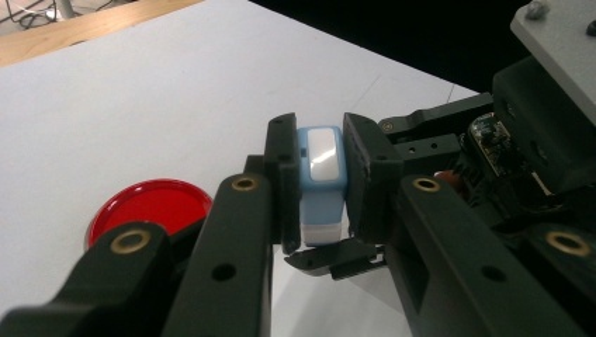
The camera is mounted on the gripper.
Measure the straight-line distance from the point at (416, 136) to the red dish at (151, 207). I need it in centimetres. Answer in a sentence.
A straight line from the point at (416, 136) to the red dish at (151, 207) would be 16.9cm long.
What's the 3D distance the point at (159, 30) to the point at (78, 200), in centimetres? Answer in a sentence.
The distance separating the point at (159, 30) and the point at (78, 200) is roughly 26.7cm.
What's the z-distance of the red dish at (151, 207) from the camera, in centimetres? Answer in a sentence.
Measured from the camera, the red dish at (151, 207) is 20.2cm away.
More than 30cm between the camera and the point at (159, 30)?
yes
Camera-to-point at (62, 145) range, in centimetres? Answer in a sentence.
Looking through the camera, the point at (62, 145) is about 23.9cm away.
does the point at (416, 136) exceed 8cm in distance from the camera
yes
